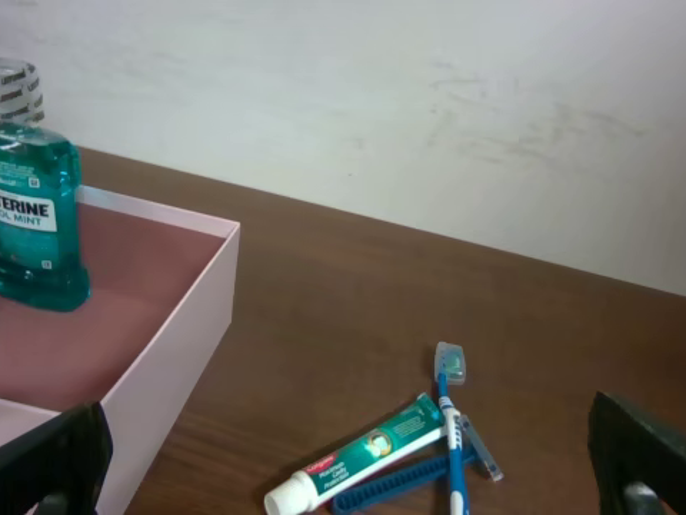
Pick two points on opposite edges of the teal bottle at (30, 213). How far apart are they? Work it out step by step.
Physical size ≈ 17.6 cm
Endpoints: (0, 59), (50, 310)
Size in the image = √((50 − 0)² + (310 − 59)²) = 256 px
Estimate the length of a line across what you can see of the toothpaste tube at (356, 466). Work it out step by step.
Physical size ≈ 2.0 cm
Endpoints: (344, 447), (364, 478)
Size in the image = √((364 − 344)² + (478 − 447)²) = 37 px
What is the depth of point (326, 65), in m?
0.560
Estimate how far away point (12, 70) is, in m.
0.274
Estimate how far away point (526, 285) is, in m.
0.554
